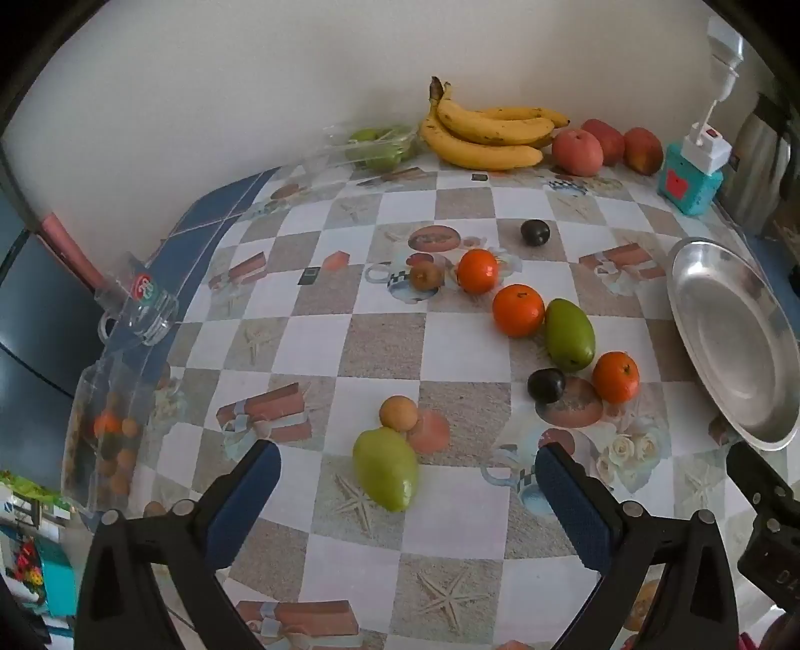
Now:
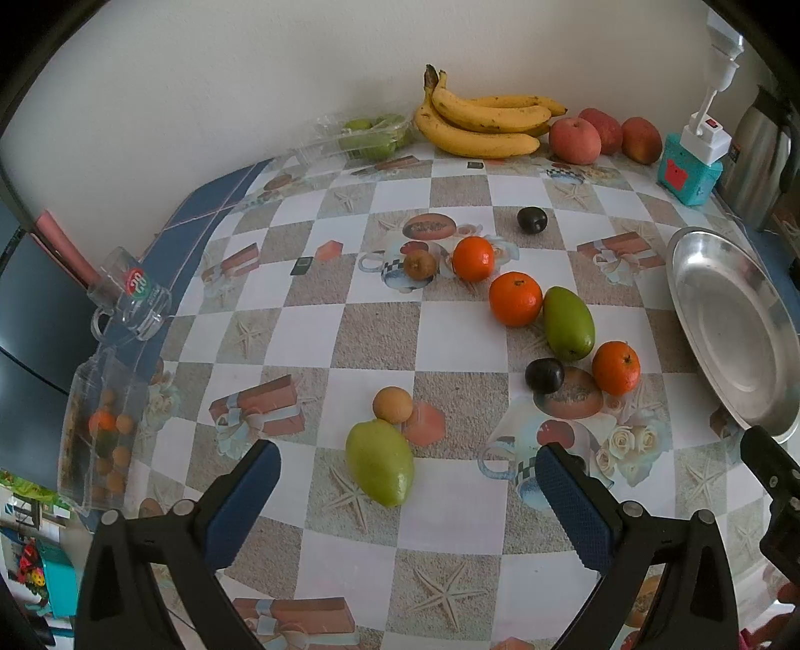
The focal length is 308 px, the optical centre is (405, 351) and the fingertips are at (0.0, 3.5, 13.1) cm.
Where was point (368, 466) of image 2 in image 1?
[374, 472]
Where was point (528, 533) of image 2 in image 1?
[530, 538]
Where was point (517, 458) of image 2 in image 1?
[519, 465]
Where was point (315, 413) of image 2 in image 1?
[322, 420]
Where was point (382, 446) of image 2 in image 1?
[388, 453]
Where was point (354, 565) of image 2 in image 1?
[359, 568]
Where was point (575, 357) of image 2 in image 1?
[576, 367]
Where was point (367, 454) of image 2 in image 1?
[373, 461]
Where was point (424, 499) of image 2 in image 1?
[428, 505]
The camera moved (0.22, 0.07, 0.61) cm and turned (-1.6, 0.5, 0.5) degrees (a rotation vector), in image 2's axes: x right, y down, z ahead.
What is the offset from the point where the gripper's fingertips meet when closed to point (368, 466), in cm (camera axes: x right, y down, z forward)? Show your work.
Same point in image 1: (374, 472)
Lens distortion: small
Without the rotation = (374, 472) rotated by (1.6, -0.5, -0.5) degrees = (373, 463)
Shift in x = 373 - 368 = 5 px, too small to triangulate
Depth by eye ~ 16.4 cm
Right of the camera ~ -2.0 cm
Down from the camera ~ 6.4 cm
Offset = (right, down, depth) - fingertips = (-2.0, 6.4, 16.4) - (0.0, 3.5, 13.1) = (-2.0, 2.9, 3.3) cm
Is that point where the fingertips would close? no
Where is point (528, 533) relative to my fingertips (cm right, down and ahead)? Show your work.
Same point in image 1: (530, 538)
Lens distortion: too large to triangulate
Depth by eye ~ 15.6 cm
Right of the camera ~ 7.7 cm
Down from the camera ~ 11.3 cm
Offset = (right, down, depth) - fingertips = (7.7, 11.3, 15.6) - (0.0, 3.5, 13.1) = (7.7, 7.8, 2.5) cm
Is that point where the fingertips would close? no
